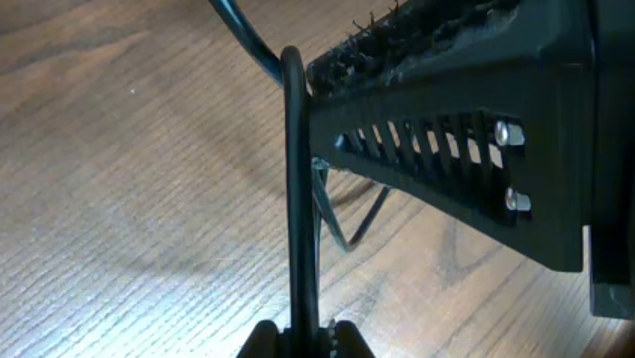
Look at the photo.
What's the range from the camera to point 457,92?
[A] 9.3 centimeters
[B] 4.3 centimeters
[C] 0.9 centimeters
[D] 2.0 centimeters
[A]

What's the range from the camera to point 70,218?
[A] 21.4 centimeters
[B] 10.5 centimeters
[A]

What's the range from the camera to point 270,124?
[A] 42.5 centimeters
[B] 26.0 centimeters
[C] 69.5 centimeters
[B]

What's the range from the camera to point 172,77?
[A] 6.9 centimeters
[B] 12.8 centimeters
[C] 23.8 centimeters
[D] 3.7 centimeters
[C]

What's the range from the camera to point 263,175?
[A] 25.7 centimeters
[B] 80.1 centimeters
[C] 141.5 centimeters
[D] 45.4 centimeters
[A]

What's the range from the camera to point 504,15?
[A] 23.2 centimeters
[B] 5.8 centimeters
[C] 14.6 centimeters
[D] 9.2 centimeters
[D]

